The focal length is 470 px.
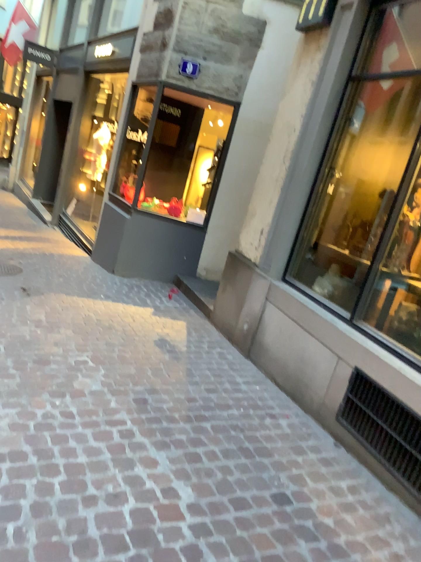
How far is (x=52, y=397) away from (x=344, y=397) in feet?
5.24

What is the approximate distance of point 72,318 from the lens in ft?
12.3

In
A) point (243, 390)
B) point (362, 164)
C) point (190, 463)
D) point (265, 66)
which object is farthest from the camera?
point (265, 66)

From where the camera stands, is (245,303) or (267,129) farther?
(267,129)

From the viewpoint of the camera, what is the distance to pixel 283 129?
12.4 feet

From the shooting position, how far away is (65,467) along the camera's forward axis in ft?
6.30

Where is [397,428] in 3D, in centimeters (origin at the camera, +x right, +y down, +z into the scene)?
(92, 75, 231)

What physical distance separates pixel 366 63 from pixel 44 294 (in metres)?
3.24

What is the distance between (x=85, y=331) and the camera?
11.6 ft

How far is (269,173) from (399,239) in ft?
4.76

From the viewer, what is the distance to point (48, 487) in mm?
1785

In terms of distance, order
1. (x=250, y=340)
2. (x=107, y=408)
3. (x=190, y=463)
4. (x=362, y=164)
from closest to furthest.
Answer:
(x=190, y=463), (x=107, y=408), (x=362, y=164), (x=250, y=340)

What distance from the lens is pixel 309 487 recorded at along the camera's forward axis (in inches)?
84.9

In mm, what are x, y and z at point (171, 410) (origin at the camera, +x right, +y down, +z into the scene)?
(-214, 749, 2586)

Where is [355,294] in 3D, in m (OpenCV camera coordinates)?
(1.00, 0.13, 3.22)

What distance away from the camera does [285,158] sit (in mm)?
3676

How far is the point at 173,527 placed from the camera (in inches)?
67.1

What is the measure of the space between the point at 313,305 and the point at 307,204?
0.78m

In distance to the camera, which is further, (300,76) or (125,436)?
(300,76)

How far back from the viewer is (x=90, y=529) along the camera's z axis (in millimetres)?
1613

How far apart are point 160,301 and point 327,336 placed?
8.11 ft

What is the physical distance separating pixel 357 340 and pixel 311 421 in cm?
58

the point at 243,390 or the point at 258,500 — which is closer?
the point at 258,500
